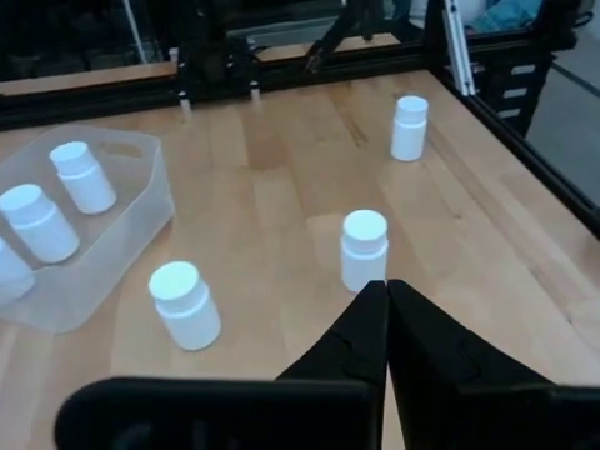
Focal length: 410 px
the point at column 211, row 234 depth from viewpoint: 43 cm.
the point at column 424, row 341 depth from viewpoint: 7 cm.
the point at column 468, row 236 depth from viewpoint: 40 cm.
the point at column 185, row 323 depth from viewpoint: 31 cm.
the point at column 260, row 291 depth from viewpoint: 37 cm.
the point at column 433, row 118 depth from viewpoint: 57 cm.
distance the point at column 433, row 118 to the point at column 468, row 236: 24 cm.
